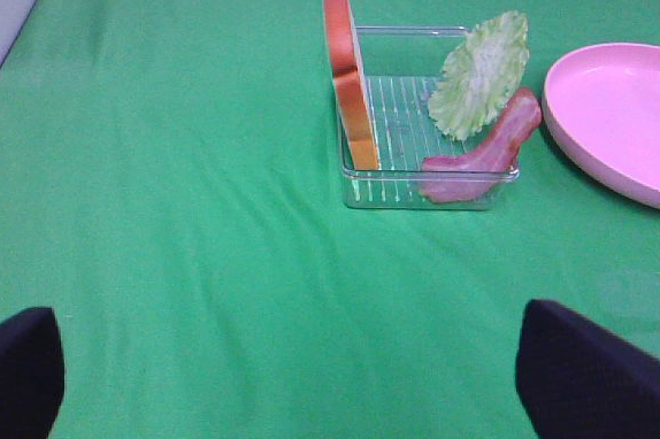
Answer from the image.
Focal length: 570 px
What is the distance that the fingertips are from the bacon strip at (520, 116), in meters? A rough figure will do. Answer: 0.36
